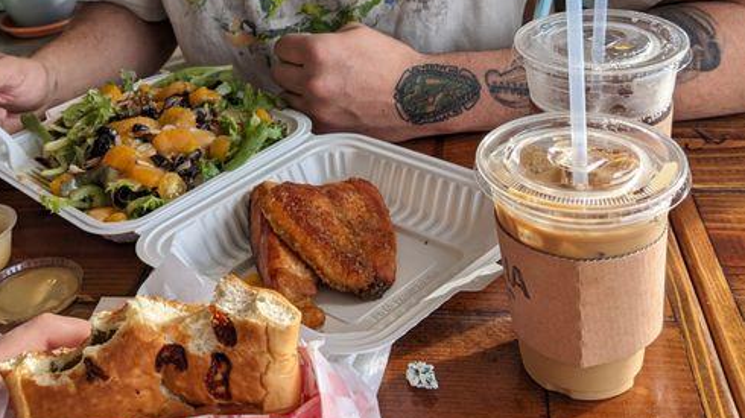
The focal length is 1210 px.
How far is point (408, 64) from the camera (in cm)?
86.4
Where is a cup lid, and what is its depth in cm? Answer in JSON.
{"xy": [608, 172], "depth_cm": 54.2}
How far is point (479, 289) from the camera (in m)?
0.675
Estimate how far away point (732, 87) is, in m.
0.804
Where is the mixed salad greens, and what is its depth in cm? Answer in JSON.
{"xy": [151, 140], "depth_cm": 85.5}
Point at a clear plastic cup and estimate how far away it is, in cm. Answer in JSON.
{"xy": [583, 234], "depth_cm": 53.3}
